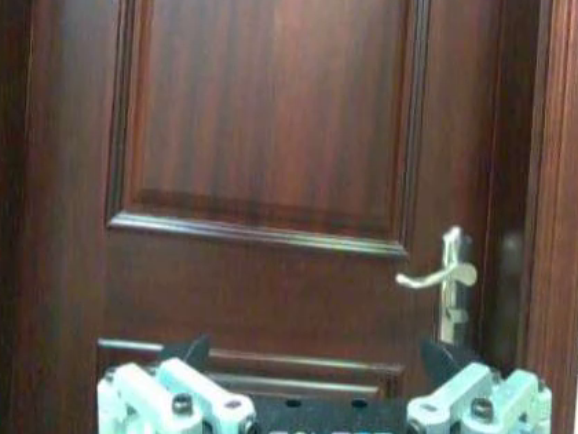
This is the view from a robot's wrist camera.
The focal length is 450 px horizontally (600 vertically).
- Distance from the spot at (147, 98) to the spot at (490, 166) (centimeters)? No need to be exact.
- approx 51 centimeters
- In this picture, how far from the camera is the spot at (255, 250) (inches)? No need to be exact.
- Approximately 26 inches.
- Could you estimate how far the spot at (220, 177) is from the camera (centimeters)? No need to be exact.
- About 65 centimeters.
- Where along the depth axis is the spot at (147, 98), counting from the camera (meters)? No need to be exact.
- 0.64 meters.
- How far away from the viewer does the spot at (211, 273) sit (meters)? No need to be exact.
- That's 0.65 meters.
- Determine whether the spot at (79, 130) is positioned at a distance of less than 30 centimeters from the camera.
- no
